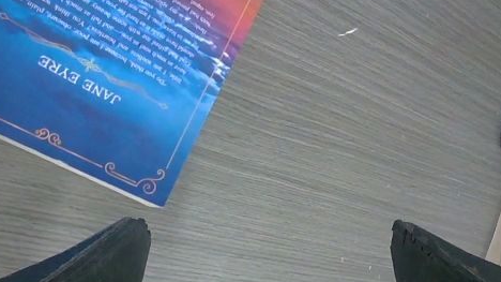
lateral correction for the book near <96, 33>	left
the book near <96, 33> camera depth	23.9 centimetres
